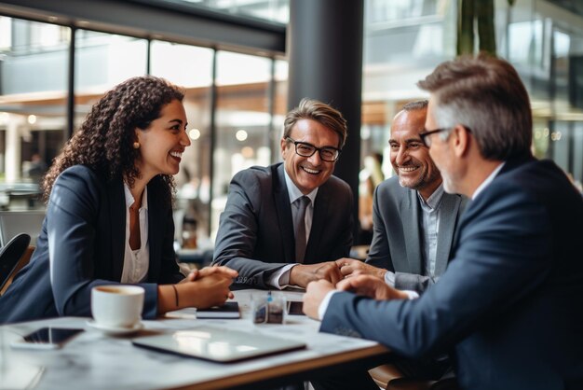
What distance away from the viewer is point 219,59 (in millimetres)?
8758

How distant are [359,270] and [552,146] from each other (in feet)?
36.9

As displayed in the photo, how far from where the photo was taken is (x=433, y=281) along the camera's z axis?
94.3 inches

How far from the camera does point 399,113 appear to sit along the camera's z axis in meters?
2.83

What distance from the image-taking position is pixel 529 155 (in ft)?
5.75

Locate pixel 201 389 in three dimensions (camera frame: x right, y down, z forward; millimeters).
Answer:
(-163, 352, 1264)

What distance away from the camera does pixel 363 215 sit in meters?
8.59

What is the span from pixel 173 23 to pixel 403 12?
6.14 m

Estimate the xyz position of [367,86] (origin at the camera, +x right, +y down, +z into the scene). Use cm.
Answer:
(140, -201, 1288)

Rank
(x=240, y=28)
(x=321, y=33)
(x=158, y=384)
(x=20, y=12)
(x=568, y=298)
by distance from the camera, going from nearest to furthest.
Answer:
(x=158, y=384), (x=568, y=298), (x=321, y=33), (x=20, y=12), (x=240, y=28)

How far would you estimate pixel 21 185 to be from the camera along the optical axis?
7.13m

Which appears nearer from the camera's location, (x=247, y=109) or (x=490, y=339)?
(x=490, y=339)

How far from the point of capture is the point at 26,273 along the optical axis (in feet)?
6.95

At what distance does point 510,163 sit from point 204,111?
7.62 meters

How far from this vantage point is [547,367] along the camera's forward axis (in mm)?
1599

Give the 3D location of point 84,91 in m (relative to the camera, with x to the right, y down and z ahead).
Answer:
(-2.22, -1.10, 7.46)

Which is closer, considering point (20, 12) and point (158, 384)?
point (158, 384)

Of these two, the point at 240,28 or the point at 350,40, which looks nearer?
the point at 350,40

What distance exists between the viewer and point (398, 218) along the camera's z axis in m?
2.84

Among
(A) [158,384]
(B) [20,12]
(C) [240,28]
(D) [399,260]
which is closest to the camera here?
(A) [158,384]

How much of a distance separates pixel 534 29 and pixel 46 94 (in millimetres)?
7839

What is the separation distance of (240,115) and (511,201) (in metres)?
8.37

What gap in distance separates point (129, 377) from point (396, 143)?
1785mm
